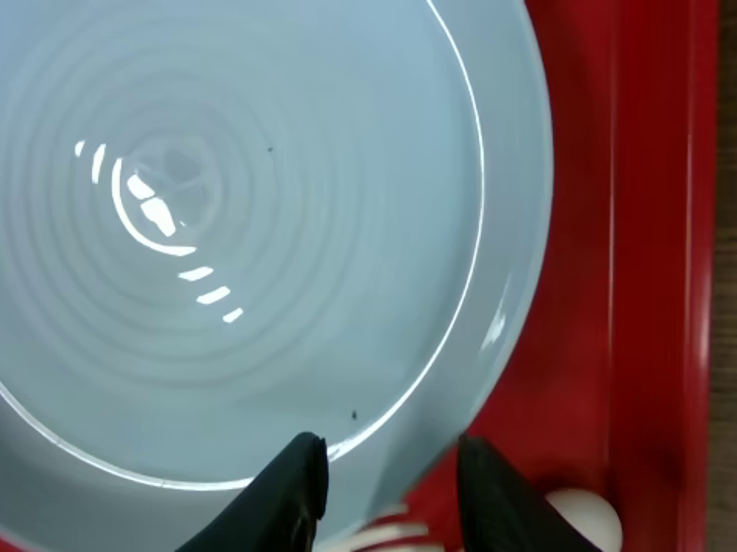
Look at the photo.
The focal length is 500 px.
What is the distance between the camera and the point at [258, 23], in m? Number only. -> 0.125
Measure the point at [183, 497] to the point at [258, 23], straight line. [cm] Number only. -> 12.4
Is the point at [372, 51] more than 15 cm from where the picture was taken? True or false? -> false
